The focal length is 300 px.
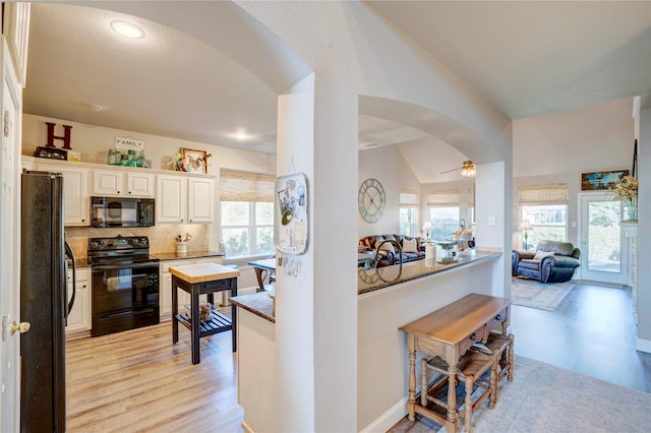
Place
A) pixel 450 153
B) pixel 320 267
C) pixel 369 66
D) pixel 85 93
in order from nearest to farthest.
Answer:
pixel 320 267
pixel 369 66
pixel 85 93
pixel 450 153

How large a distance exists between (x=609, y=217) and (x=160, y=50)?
8.50 m

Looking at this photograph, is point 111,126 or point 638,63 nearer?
point 638,63

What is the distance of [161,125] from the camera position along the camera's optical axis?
151 inches

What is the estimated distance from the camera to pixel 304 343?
1358 millimetres

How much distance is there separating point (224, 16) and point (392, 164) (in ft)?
25.0

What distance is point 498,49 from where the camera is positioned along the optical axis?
2080 mm

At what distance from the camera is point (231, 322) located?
10.9 feet

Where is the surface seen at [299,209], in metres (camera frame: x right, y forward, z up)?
(-0.12, 1.38, 0.03)

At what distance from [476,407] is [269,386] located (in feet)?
4.67

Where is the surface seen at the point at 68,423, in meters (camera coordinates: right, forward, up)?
(-1.77, 2.09, -1.43)

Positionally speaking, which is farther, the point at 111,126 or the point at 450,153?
the point at 450,153

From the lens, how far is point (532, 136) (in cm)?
664

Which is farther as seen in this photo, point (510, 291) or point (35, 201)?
point (510, 291)

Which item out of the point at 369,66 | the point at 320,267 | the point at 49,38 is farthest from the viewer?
the point at 49,38

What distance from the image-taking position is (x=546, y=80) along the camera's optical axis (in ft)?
8.35

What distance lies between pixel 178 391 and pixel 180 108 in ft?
8.93

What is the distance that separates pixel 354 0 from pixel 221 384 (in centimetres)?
293

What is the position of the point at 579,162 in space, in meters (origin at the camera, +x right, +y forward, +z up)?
(5.58, 6.66, 1.20)

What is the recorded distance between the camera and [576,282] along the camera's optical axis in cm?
663

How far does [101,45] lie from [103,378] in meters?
2.69

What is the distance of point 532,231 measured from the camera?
301 inches

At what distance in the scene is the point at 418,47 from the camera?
2.04 meters
